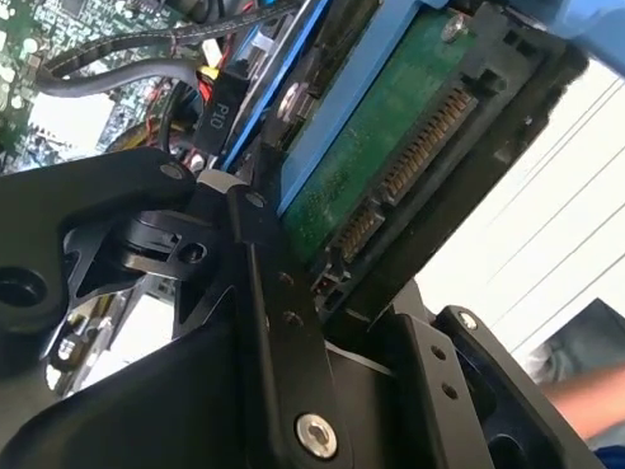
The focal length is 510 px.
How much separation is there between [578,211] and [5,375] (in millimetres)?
424

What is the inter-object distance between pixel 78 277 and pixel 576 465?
0.099m

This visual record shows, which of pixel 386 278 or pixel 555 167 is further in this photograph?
pixel 555 167

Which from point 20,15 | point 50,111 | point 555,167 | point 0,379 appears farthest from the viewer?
point 555,167

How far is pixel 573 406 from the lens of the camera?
655 mm

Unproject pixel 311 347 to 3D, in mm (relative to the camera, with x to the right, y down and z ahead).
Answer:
(0, 18, 82)

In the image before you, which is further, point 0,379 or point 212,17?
point 212,17

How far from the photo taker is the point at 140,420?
6.4cm

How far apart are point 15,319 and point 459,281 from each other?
1.353ft

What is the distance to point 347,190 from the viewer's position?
113 mm

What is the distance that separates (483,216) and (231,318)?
35.4 centimetres

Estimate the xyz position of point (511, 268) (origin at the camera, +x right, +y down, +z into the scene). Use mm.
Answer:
(167, 28, 435)

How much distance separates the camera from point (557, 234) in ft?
1.366

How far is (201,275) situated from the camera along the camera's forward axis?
11.3 centimetres

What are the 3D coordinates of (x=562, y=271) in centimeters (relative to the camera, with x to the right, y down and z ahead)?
(21.0, 3.1, 43.7)

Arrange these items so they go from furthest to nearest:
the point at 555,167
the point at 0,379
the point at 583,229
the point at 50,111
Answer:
the point at 583,229 > the point at 555,167 > the point at 50,111 > the point at 0,379

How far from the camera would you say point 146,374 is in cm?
7.1

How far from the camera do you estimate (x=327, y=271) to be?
110 mm

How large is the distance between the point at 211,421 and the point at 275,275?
3.2cm

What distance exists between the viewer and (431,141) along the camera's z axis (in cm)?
9.7

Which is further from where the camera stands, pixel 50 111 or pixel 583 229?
pixel 583 229

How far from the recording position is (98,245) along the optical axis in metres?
0.098

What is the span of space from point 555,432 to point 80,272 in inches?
3.79
